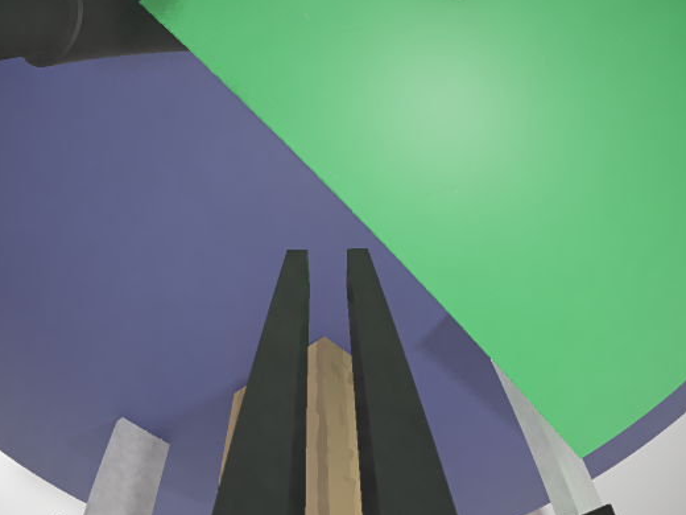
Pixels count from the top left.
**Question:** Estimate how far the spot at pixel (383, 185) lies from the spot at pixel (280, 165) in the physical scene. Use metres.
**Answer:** Approx. 0.683 metres.

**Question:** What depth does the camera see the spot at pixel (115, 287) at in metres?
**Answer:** Approx. 1.126 metres.

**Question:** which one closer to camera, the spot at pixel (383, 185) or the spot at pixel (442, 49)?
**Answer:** The spot at pixel (442, 49).

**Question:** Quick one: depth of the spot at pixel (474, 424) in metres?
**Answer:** Approx. 1.709 metres.

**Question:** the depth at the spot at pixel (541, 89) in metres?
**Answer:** Approx. 0.276 metres.

